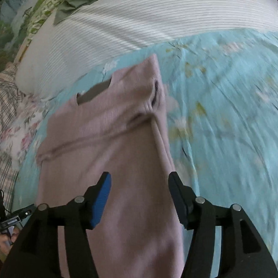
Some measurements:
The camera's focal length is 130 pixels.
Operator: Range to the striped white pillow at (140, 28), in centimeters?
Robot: Roughly 33 cm from the viewpoint.
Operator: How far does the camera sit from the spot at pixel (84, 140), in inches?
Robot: Roughly 11 in.
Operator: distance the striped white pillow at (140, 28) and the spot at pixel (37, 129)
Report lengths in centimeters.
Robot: Roughly 70 cm.
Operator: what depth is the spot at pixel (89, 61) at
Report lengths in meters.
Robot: 0.45 m, roughly.
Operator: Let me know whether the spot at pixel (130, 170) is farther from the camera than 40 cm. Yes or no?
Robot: No
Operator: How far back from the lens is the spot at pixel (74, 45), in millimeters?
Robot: Looks like 374 mm.
